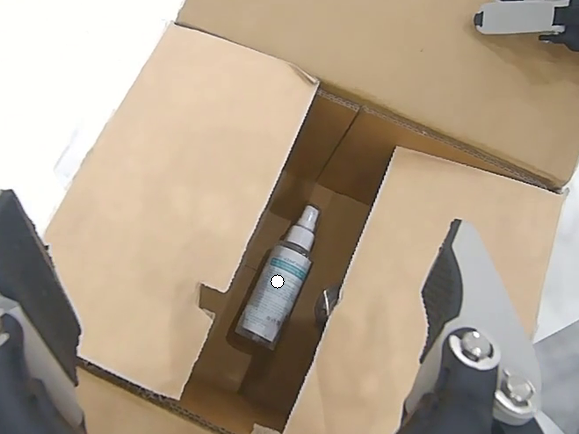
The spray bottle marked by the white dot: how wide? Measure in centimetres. 3.8
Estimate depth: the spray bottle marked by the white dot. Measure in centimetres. 37.2
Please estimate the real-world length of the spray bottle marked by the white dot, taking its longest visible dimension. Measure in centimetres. 13.5
